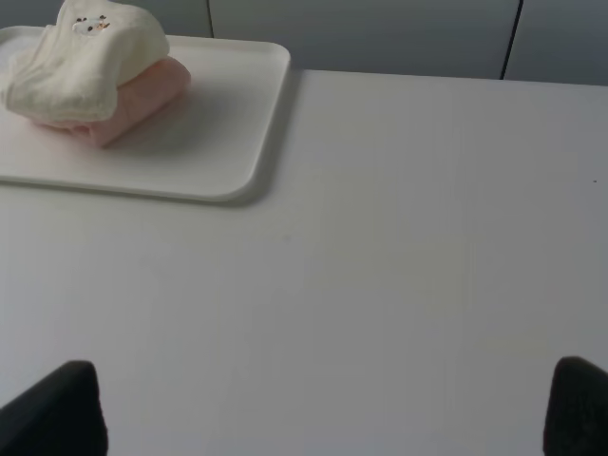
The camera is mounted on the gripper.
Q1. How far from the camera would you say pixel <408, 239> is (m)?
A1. 0.433 m

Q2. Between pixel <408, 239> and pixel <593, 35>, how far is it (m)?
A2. 0.331 m

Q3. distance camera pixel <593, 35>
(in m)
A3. 0.587 m

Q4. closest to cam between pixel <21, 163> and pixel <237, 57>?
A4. pixel <21, 163>

